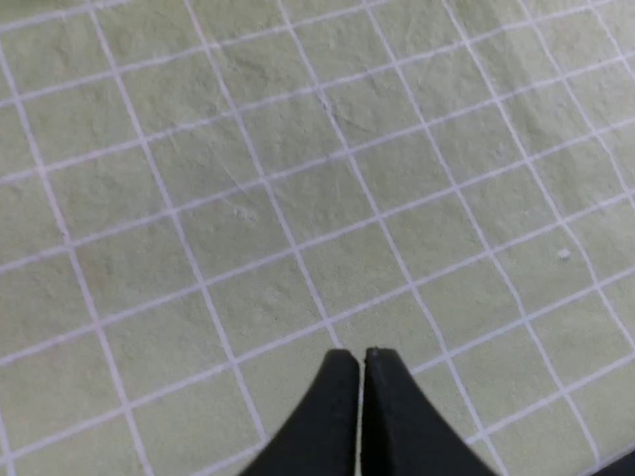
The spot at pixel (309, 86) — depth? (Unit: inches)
About 12.9 inches.

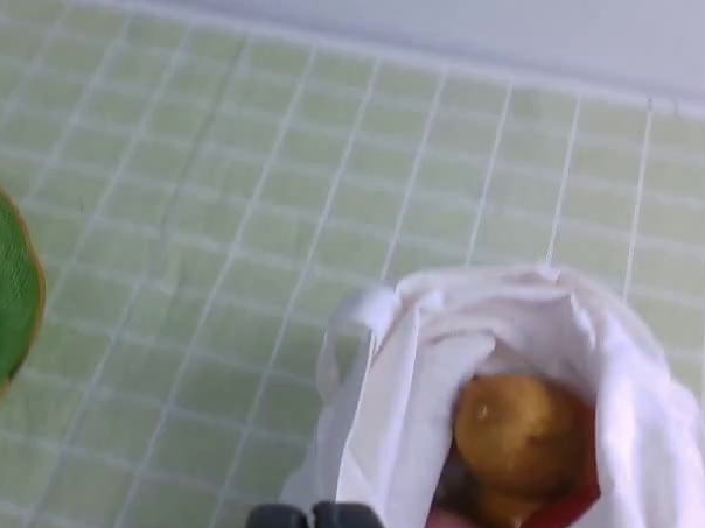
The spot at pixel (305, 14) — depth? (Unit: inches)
About 30.7 inches.

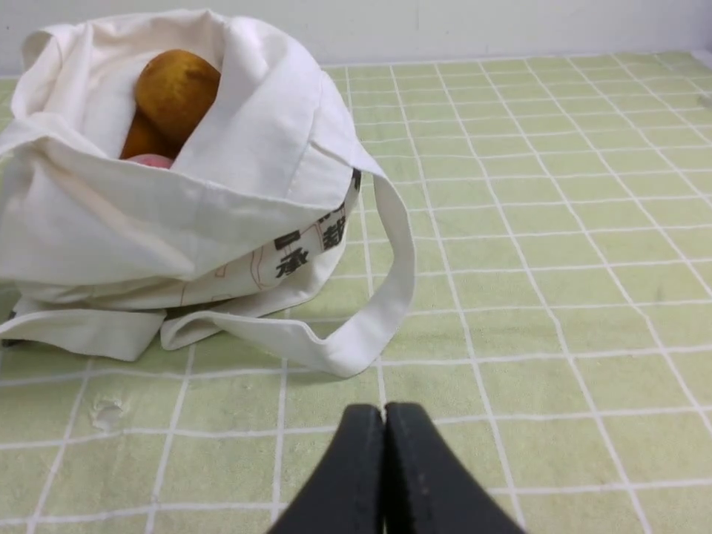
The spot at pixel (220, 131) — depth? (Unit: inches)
About 12.3 inches.

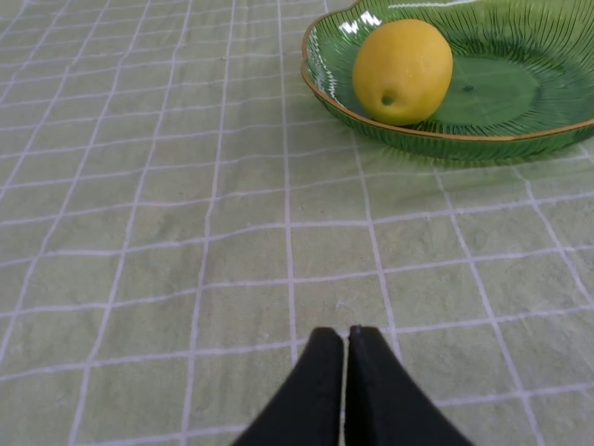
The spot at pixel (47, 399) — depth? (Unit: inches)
About 10.4 inches.

